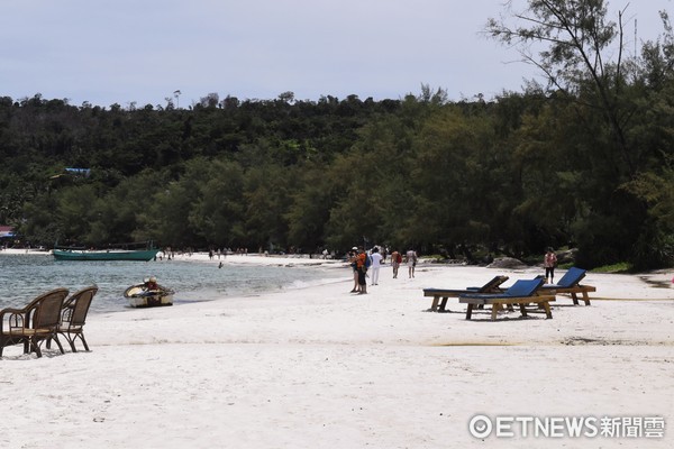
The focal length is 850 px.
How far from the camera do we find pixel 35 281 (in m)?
57.2

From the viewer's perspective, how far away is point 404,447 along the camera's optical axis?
23.5 ft

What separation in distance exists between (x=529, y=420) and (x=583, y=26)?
38.8 m

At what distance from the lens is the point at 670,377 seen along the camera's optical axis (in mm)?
10148

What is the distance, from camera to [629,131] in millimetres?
43594

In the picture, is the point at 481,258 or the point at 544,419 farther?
the point at 481,258

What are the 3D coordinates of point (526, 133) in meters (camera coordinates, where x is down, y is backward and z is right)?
(-5.60, -51.72, 11.58)

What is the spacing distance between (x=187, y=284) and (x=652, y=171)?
1078 inches

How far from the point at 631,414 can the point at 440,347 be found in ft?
18.3

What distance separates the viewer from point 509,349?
42.8 ft

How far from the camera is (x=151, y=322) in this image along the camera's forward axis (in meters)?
19.9

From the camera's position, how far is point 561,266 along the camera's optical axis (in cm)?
5006

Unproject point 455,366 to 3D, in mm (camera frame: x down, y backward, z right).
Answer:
(1874, -11148, 1563)

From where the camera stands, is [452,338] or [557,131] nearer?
[452,338]

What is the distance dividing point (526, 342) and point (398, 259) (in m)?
28.1

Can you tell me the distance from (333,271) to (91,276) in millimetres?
18912

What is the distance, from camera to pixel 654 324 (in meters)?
17.0

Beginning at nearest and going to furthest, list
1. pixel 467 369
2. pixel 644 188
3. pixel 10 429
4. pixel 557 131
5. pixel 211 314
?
1. pixel 10 429
2. pixel 467 369
3. pixel 211 314
4. pixel 644 188
5. pixel 557 131

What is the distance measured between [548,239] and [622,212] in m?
18.7

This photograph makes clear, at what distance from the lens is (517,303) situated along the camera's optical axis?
18328 mm

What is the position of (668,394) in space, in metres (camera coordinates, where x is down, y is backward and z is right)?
(1.84, -9.12, 3.58)

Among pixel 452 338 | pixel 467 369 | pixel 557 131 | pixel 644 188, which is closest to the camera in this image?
pixel 467 369
